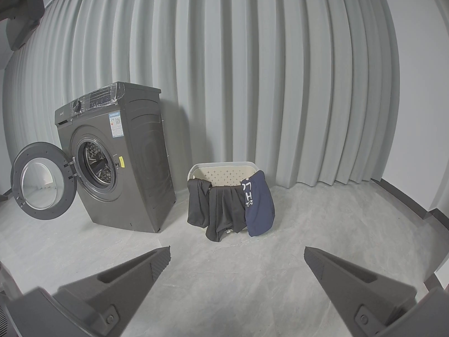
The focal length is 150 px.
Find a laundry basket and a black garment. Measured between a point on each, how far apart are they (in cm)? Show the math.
Laundry basket: at (219, 173), depth ≈ 92.7 cm
Black garment: at (226, 200), depth ≈ 69.5 cm
Gap across the image ≈ 14.4 cm
Depth gap = 92.7 - 69.5 = 23.2 cm
Total distance = sqrt(gap across the image^2 + depth gap^2) = sqrt(14.4^2 + 23.2^2) = 27.3 cm
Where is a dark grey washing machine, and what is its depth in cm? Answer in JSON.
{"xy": [113, 158], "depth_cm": 58.3}
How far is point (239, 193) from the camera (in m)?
0.693
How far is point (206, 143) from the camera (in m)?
1.151
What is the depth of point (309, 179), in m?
1.255
